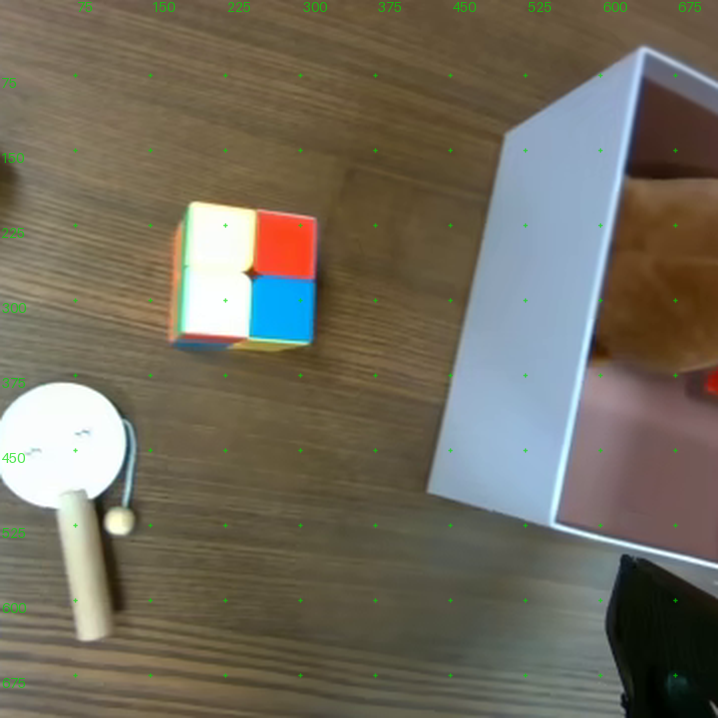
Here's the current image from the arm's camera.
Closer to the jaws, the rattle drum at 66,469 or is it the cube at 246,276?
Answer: The cube
